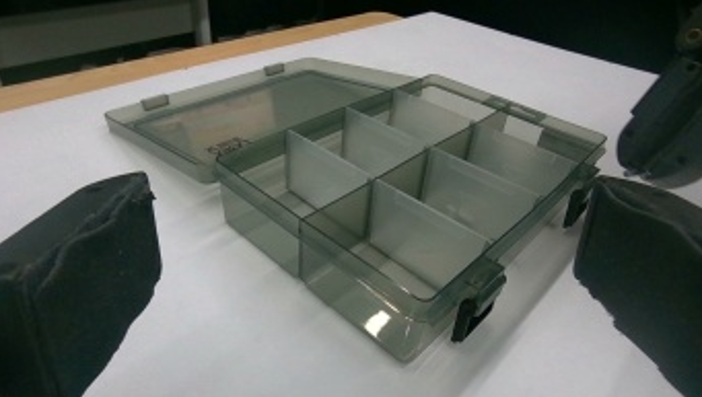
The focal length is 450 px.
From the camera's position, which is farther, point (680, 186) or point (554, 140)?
point (554, 140)

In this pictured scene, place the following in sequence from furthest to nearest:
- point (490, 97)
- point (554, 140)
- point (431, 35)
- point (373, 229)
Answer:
1. point (431, 35)
2. point (490, 97)
3. point (554, 140)
4. point (373, 229)

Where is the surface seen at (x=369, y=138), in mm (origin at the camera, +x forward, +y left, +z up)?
(277, -11, 37)

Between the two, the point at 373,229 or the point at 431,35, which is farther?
the point at 431,35

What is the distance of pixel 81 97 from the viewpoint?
35.7 cm

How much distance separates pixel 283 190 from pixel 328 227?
0.236 ft

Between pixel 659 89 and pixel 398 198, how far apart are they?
10.9 centimetres

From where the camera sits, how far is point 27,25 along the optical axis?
1396mm

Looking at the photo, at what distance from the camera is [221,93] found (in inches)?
15.12

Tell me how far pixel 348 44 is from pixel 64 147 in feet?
1.085

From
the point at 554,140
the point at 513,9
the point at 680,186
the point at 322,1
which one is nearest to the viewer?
the point at 680,186

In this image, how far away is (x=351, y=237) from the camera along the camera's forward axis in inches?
9.10

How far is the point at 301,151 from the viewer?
0.820 feet

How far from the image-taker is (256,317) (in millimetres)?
197

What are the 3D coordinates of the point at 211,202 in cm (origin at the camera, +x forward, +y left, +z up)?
(26.1, 8.3, -0.2)

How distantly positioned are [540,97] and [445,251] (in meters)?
0.300

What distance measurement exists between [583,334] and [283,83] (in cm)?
31.8

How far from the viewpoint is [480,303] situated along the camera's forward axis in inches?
7.19

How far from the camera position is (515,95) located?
17.36 inches

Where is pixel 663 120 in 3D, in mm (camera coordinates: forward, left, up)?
(159, -109, 27)

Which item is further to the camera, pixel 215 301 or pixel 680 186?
pixel 215 301

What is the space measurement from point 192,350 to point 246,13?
7.961ft

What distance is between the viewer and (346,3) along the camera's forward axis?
7.416 ft
